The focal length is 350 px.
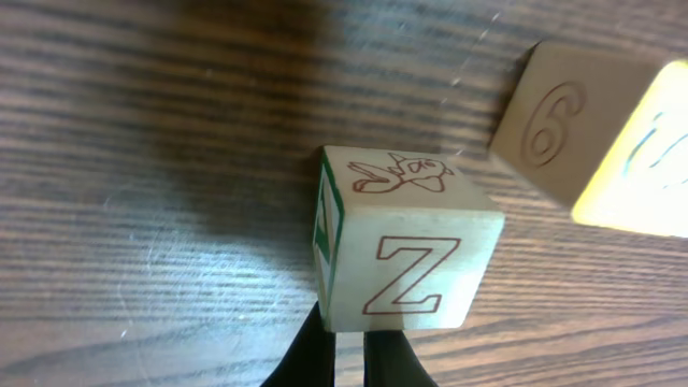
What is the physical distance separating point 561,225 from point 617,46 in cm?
5.2

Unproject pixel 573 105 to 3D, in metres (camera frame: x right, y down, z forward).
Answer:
(0.044, -0.017, 0.068)

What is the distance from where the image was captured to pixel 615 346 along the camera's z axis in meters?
0.147

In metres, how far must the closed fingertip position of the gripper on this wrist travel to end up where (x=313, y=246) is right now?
0.021

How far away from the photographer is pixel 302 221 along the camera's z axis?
0.091 metres

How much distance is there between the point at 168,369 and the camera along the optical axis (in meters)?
0.108

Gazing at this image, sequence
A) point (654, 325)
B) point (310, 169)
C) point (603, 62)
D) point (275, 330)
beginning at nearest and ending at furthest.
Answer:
point (603, 62)
point (310, 169)
point (275, 330)
point (654, 325)

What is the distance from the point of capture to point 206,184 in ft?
0.268

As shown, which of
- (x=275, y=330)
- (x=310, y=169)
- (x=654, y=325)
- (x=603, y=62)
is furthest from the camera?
(x=654, y=325)

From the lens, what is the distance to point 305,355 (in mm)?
65

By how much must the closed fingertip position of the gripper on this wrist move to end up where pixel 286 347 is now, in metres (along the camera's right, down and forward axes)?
(-0.018, 0.016, 0.017)

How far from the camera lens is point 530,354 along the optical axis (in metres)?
0.139

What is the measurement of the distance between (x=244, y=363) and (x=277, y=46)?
0.318 ft

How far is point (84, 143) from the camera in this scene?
0.072 m

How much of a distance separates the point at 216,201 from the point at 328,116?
1.33 inches

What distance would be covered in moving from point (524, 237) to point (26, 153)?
0.419ft

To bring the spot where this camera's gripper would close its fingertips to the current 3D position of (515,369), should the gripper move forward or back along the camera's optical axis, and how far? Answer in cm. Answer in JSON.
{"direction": "forward", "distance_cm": 4.7}

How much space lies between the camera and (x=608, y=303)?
13.1 cm

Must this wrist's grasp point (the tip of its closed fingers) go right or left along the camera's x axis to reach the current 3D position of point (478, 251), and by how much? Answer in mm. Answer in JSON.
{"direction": "right", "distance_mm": 26}

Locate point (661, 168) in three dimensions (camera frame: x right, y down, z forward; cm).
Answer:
(5.7, -0.5, 6.2)

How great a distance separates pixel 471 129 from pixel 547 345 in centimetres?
10.5

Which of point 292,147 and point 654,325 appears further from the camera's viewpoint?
point 654,325

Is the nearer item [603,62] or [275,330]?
[603,62]

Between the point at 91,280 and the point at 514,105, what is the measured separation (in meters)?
0.114

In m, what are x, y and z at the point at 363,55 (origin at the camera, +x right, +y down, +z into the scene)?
(0.004, -0.029, 0.073)

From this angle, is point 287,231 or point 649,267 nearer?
point 287,231

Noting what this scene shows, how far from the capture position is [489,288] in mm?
116
